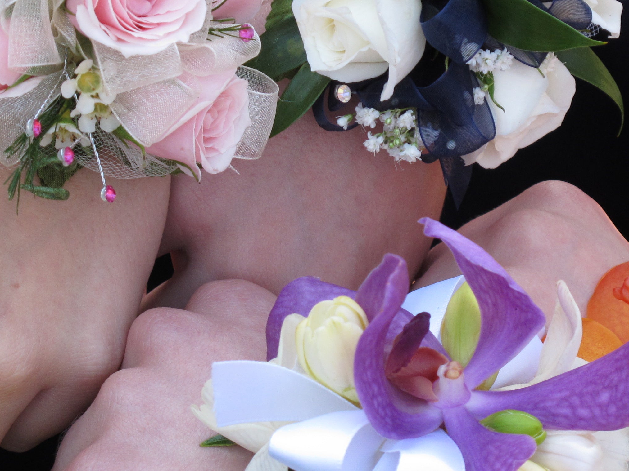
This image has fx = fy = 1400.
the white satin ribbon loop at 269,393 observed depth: 317 millimeters.
